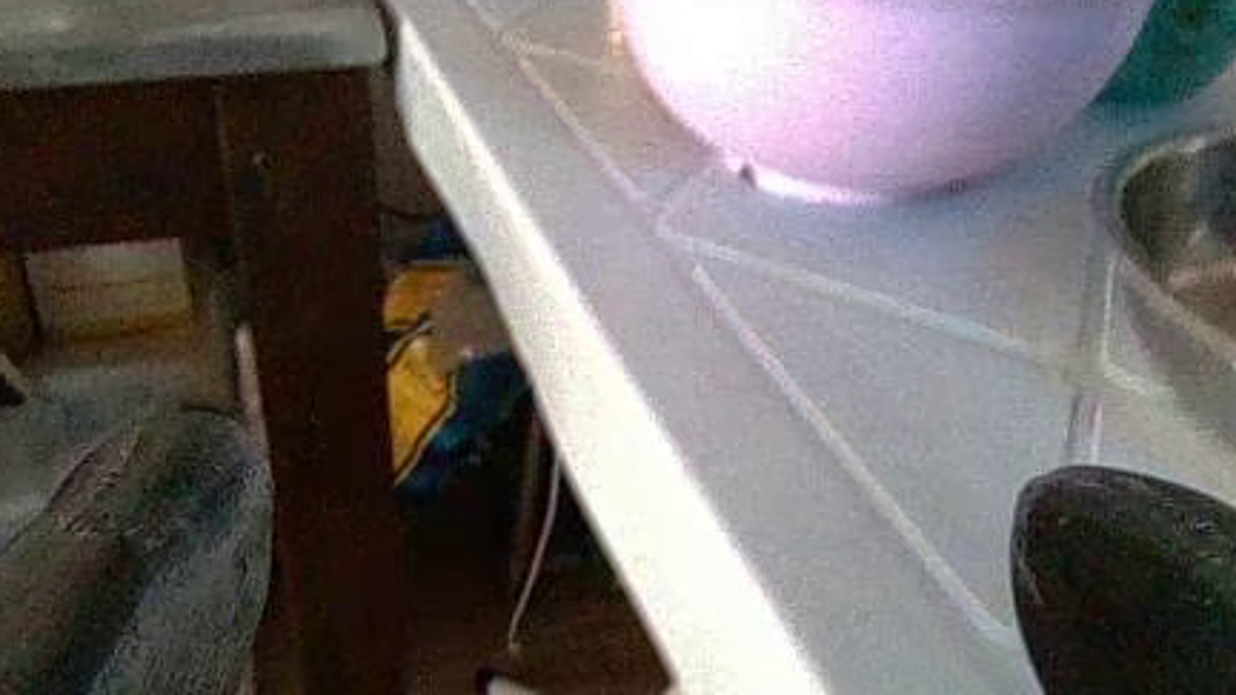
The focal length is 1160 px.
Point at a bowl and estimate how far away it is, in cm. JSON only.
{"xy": [871, 21], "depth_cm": 24.5}
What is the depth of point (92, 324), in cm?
98.5
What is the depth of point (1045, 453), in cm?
21.3
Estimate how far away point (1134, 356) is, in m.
0.241
